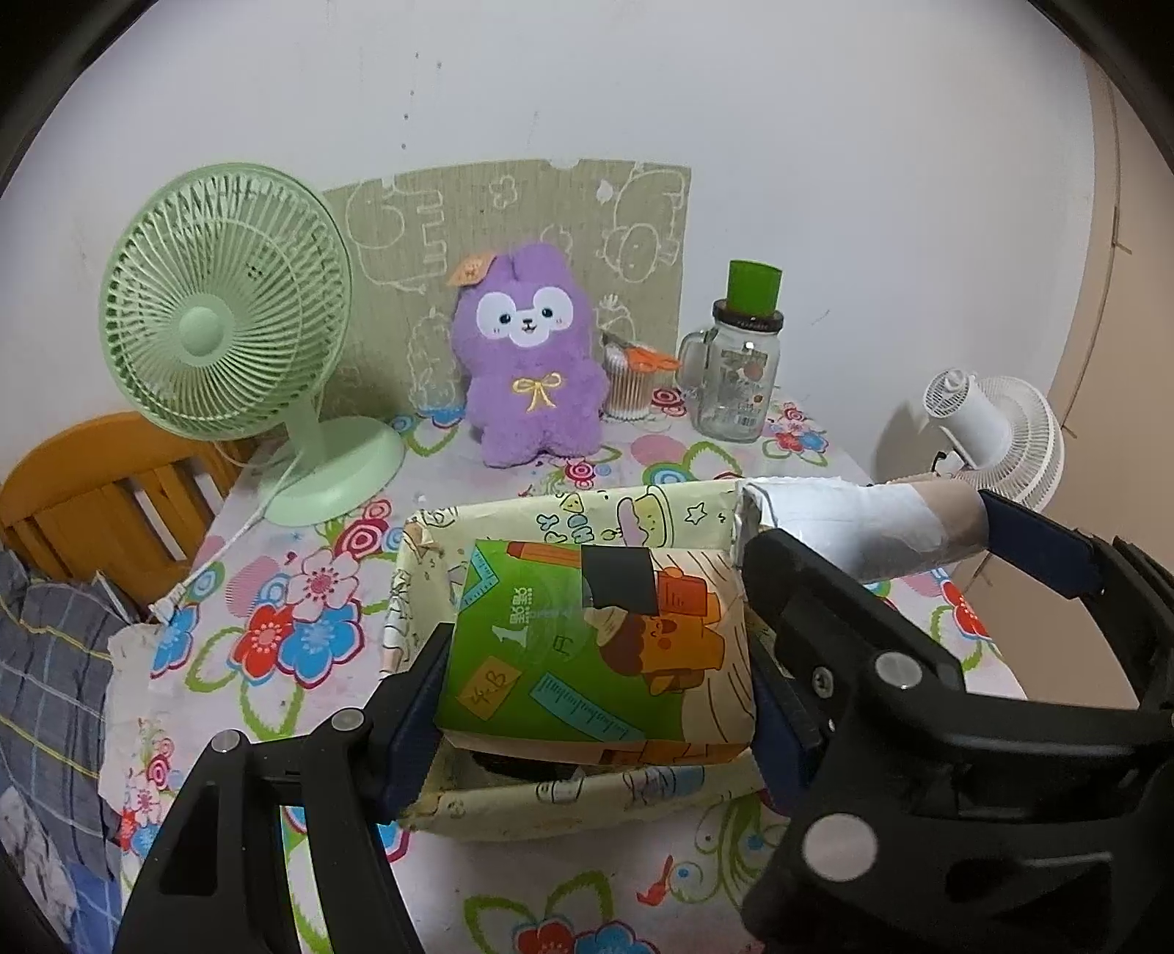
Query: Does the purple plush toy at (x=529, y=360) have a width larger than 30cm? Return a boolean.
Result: false
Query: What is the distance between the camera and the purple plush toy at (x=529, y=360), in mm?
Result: 383mm.
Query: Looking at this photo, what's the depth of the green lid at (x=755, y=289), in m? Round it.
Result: Roughly 0.36m.
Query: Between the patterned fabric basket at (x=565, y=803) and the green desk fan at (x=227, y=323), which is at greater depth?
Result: The green desk fan is further.
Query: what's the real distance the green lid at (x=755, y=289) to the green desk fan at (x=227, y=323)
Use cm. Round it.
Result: Just about 43cm.
